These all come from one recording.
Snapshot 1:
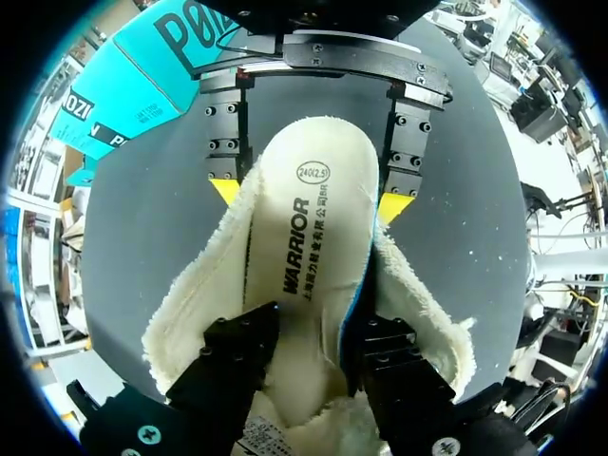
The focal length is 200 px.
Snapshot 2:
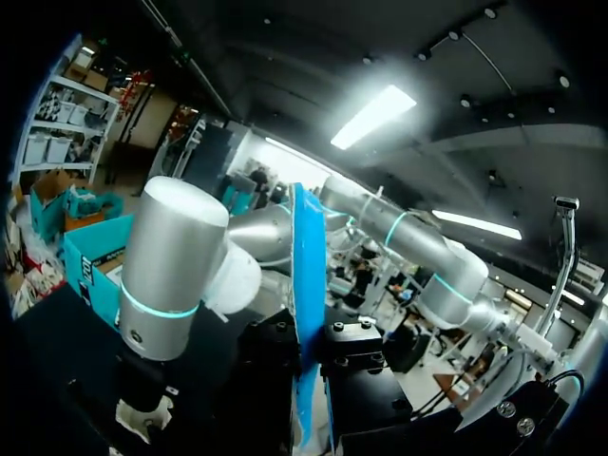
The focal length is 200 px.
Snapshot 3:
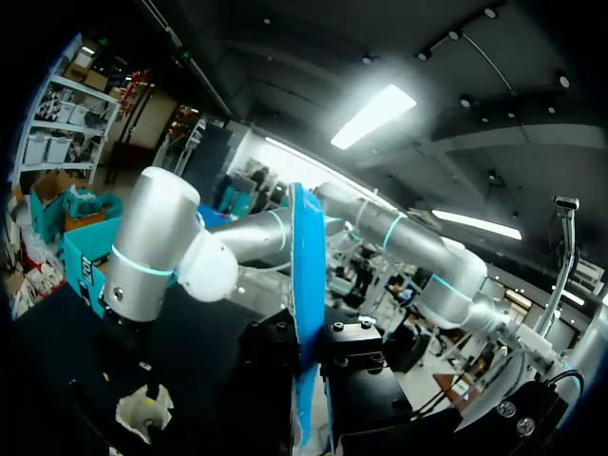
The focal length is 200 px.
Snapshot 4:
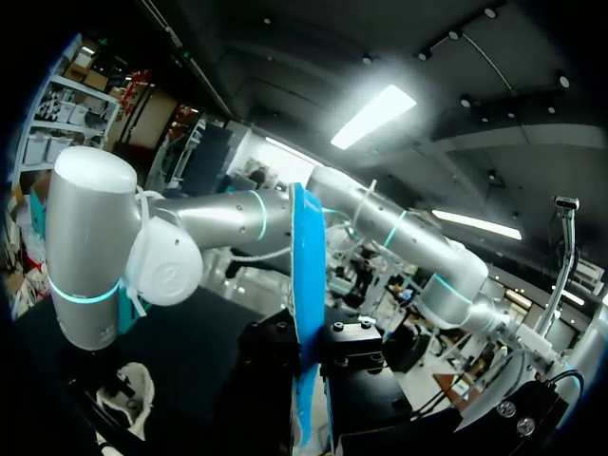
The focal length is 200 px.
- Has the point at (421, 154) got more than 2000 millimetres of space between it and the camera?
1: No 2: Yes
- 2
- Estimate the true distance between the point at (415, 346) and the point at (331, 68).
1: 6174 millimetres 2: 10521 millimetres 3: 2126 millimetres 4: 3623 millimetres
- 4
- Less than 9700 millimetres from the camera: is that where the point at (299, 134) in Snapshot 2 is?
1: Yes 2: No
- 1
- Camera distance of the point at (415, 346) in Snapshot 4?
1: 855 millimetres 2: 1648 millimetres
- 2
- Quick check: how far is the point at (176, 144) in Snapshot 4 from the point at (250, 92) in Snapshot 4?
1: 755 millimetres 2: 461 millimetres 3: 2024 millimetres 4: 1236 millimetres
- 3
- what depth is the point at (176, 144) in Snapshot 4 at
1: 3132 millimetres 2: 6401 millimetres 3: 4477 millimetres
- 1
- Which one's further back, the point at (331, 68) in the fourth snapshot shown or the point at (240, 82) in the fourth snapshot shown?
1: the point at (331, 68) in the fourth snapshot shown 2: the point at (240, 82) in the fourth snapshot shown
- 2
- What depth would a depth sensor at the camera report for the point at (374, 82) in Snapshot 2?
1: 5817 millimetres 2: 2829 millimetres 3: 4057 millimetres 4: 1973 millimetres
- 4
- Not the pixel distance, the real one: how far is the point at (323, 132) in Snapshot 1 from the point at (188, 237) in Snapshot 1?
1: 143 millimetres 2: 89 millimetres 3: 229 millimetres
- 1
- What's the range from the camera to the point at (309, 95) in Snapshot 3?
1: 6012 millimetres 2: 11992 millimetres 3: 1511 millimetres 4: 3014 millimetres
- 4
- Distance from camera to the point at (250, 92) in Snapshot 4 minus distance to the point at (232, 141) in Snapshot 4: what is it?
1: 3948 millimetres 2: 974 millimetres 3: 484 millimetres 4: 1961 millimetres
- 4
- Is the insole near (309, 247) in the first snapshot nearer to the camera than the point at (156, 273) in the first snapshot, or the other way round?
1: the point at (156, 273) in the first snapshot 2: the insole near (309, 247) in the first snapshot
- 2
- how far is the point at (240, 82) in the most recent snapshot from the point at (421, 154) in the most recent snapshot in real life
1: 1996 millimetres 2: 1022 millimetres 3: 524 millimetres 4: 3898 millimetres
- 4
